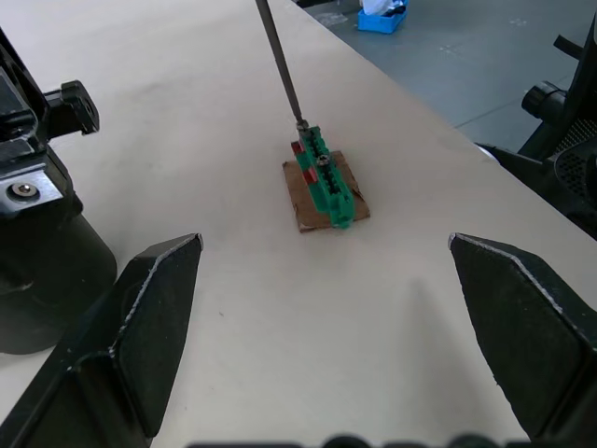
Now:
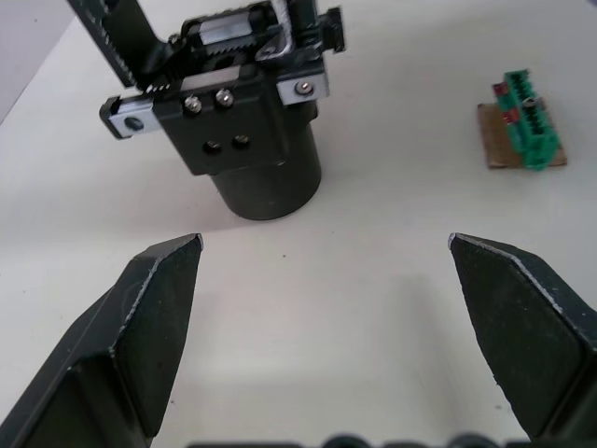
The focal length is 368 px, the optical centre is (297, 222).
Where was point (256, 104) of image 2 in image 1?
out of view
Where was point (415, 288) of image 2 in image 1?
[235, 401]
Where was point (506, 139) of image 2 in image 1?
[311, 198]
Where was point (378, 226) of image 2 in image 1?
hidden
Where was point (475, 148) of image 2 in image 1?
[284, 212]
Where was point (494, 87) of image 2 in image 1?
[293, 145]
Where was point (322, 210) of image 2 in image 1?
hidden
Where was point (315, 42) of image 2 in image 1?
[25, 132]
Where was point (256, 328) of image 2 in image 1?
out of view
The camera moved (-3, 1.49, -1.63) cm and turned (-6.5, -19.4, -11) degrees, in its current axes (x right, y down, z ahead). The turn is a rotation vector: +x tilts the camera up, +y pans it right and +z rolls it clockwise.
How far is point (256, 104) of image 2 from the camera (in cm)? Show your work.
Same point in image 1: out of view, so can't triangulate
Depth by eye ≈ 10.3 cm
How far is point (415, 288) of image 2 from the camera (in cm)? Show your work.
Same point in image 1: (235, 401)
Lens distortion: small
With the camera's turn undone = (235, 401) rotated by (6.5, 19.4, 11) degrees = (333, 348)
Disparity in x = 333 - 415 = -82 px
Pixels from centre = 333 - 297 = 36 px
Depth = (focal length * move right - pixels from centre * move ahead) / disparity = (368 * (-3) - 36 * (-1.63)) / (-82) = (-1104 - (-58.68)) / (-82) = -1045.32 / (-82) = 12.7 cm
